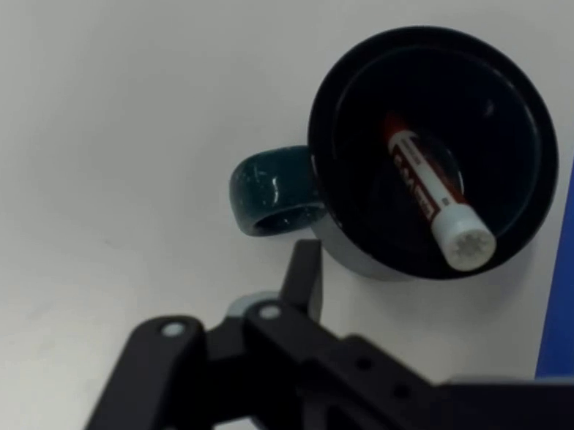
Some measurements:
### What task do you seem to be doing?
I seem to be putting a marker into a mug or taking it out.

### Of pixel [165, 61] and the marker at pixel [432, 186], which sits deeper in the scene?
pixel [165, 61]

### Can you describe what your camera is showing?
A dark teal mug holding a red and white marker stands on a white surface, with black gripper parts at the bottom and a strip of blue at the right edge.

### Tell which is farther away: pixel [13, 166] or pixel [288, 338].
pixel [13, 166]

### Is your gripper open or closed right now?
I can't tell for sure, because only part of the gripper is clearly visible.

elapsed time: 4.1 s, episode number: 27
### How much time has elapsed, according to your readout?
The elapsed time is 4.1 s.

